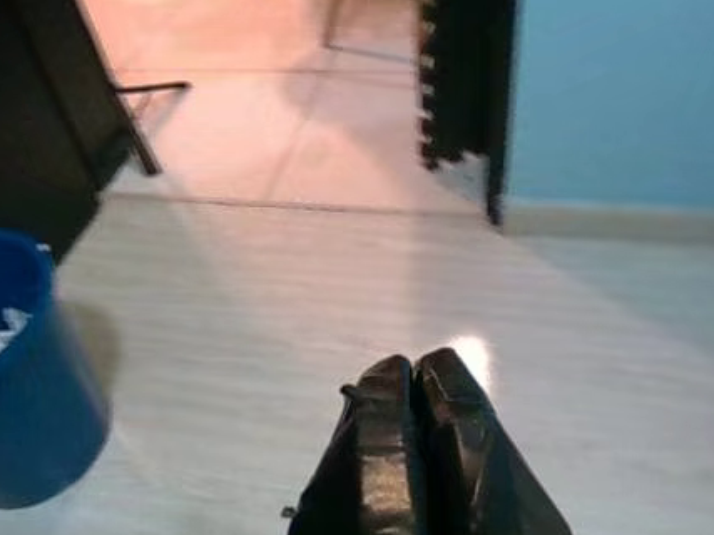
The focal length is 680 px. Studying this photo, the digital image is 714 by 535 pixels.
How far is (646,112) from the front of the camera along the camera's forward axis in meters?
0.910

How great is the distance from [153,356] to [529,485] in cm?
101.0

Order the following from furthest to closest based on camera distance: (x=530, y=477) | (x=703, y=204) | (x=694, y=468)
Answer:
1. (x=703, y=204)
2. (x=694, y=468)
3. (x=530, y=477)

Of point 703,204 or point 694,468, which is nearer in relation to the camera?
point 694,468

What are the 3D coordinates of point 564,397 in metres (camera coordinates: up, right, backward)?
(-0.171, 0.272, -0.892)

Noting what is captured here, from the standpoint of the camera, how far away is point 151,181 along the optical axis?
4.414 feet

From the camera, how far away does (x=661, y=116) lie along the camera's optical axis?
0.909 meters

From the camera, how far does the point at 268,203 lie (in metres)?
1.261

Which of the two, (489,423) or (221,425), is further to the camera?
(221,425)

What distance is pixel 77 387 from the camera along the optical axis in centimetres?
85.2

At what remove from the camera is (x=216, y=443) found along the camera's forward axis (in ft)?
2.968

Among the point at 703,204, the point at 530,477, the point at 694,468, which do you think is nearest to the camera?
the point at 530,477

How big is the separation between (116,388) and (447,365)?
98.1cm

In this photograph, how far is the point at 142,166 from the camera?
1366mm

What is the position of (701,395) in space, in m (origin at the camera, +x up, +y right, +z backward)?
(-0.165, 0.443, -0.873)

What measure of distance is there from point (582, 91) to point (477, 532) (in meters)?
0.929

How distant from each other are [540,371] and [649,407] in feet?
0.463

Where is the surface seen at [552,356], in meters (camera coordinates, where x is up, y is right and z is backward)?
(-0.124, 0.270, -0.939)

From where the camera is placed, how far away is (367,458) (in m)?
0.070

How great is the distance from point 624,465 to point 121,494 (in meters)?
0.637

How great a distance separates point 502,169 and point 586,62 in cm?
20.7

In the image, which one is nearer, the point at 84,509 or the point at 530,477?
the point at 530,477

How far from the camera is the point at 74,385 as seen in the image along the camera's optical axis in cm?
84.2
